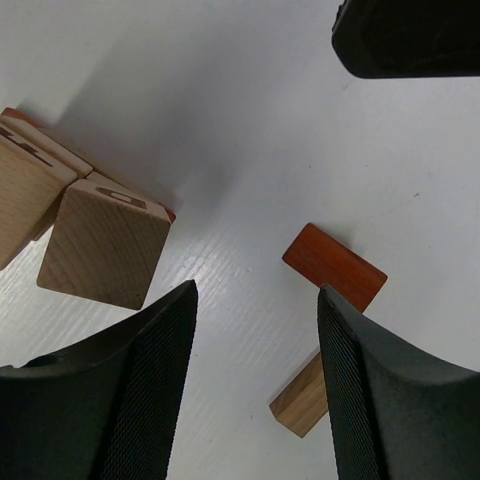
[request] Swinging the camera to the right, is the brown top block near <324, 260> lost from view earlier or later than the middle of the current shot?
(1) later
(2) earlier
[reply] 1
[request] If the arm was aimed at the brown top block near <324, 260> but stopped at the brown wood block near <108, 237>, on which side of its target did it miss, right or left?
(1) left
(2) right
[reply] 1
